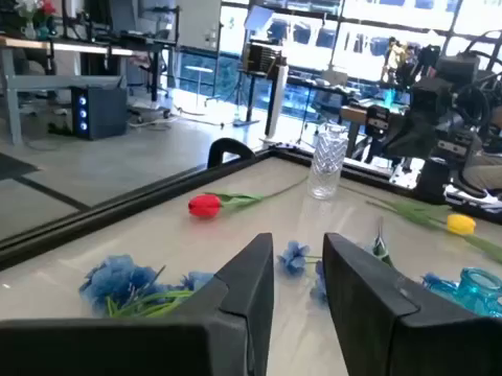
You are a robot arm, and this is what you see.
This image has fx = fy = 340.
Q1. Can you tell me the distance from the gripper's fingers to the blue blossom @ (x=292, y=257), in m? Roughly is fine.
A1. about 0.32 metres

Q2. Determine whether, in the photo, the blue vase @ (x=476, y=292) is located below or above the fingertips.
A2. below

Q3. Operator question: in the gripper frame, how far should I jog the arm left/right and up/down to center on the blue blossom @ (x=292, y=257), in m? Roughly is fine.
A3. right 0.02 metres, down 0.16 metres

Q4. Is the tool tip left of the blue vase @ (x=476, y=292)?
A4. yes

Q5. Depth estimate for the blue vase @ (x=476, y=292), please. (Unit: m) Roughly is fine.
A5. about 0.26 metres

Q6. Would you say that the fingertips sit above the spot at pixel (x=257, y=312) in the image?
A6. yes

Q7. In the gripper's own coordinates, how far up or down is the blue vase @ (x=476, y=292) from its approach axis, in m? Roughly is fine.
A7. down 0.10 metres

